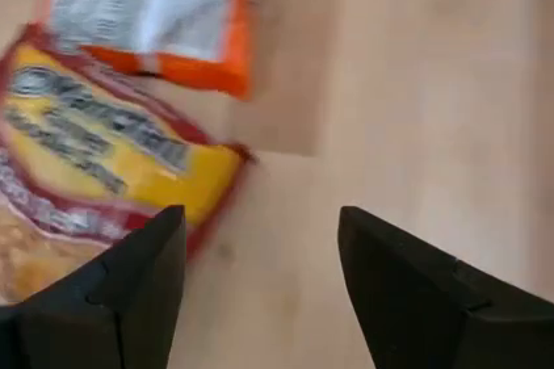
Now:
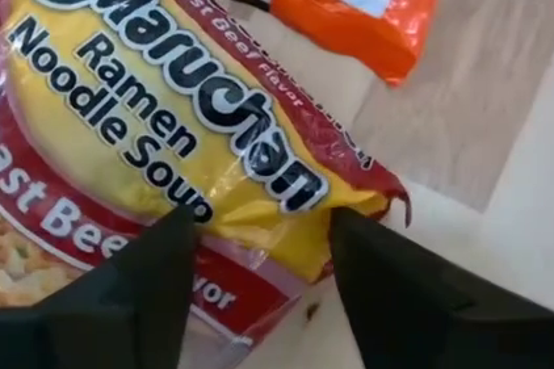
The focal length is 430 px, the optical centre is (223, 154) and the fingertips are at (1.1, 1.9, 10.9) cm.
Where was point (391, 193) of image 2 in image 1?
[240, 151]
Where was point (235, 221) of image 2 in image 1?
[144, 184]
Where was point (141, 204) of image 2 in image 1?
[86, 189]
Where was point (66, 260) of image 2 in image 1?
[50, 236]
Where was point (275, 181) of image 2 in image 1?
[161, 154]
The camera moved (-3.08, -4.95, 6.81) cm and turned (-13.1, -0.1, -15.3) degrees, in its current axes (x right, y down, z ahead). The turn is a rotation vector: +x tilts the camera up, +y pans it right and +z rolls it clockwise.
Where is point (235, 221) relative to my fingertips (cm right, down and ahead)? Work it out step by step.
Same point in image 1: (144, 184)
Lens distortion: small
Without the rotation = (144, 184) rotated by (13.1, 0.1, 15.3) degrees = (152, 64)
Shift in y = 64 - 221 = -157 px
Pixels from centre = 64 - 154 = -90 px
Depth = (focal length * move down - pixels from centre * move ahead) / shift = (430 * (-4.95) - (-90) * 6.81) / (-157) = (-2128.5 - (-612.9)) / (-157) = -1515.6 / (-157) = 9.7 cm
Right of the camera = (x - centre x) * depth / focal length = (235 - 223) * 9.7 / 430 = 0.3 cm
Down from the camera = (y - centre y) * depth / focal length = (221 - 154) * 9.7 / 430 = 1.5 cm
Offset = (right, down, depth) - fingertips = (0.3, 1.5, 9.7) - (1.1, 1.9, 10.9) = (-0.8, -0.4, -1.2) cm
Would closing now pinch that exact spot? yes
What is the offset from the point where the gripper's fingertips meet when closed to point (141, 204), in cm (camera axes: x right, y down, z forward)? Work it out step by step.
Same point in image 1: (86, 189)
Lens distortion: small
Without the rotation = (86, 189) rotated by (13.1, 0.1, 15.3) degrees = (93, 53)
Shift in y = 53 - 204 = -151 px
Pixels from centre = 53 - 154 = -101 px
Depth = (focal length * move down - pixels from centre * move ahead) / shift = (430 * (-4.95) - (-101) * 6.81) / (-151) = (-2128.5 - (-687.81)) / (-151) = -1440.69 / (-151) = 9.5 cm
Right of the camera = (x - centre x) * depth / focal length = (141 - 223) * 9.5 / 430 = -1.8 cm
Down from the camera = (y - centre y) * depth / focal length = (204 - 154) * 9.5 / 430 = 1.1 cm
Offset = (right, down, depth) - fingertips = (-1.8, 1.1, 9.5) - (1.1, 1.9, 10.9) = (-2.9, -0.8, -1.4) cm
Would closing now pinch that exact spot? maybe
